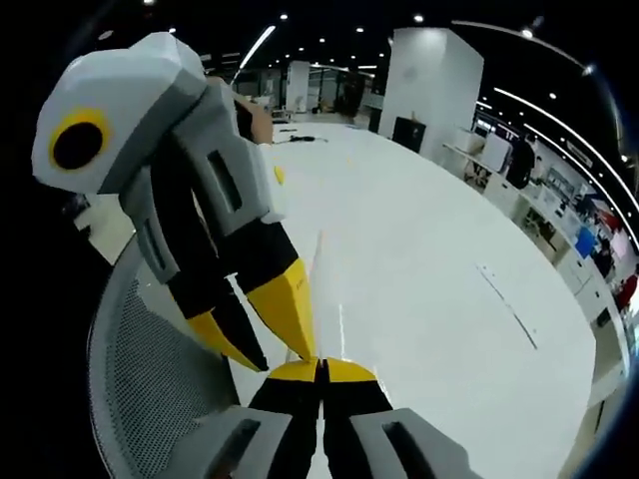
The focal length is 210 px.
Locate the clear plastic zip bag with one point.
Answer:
[319,289]

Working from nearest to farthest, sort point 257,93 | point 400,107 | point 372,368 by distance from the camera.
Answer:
point 372,368 → point 400,107 → point 257,93

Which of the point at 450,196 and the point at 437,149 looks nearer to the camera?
the point at 450,196

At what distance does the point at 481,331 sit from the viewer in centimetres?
30.7

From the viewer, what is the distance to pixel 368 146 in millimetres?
1071

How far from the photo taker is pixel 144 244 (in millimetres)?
81

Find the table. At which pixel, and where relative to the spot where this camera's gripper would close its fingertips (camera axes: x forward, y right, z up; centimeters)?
(429,259), offset (31.1, 24.2, 4.2)

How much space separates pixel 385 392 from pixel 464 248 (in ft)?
1.461

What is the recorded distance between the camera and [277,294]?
9.4 cm

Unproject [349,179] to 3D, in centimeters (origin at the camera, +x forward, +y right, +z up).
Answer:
(69.5, 10.5, 26.1)

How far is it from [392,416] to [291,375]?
0.167 ft

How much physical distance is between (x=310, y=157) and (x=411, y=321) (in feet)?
2.495

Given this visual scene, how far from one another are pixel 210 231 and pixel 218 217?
10 millimetres

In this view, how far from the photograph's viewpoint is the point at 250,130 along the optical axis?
0.081 meters

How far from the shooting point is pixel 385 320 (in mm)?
325

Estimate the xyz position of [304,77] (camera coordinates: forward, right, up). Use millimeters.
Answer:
(3909, -401, 4468)

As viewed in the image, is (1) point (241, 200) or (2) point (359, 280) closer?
(1) point (241, 200)

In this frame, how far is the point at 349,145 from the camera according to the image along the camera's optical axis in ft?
3.405

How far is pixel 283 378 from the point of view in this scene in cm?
8.2
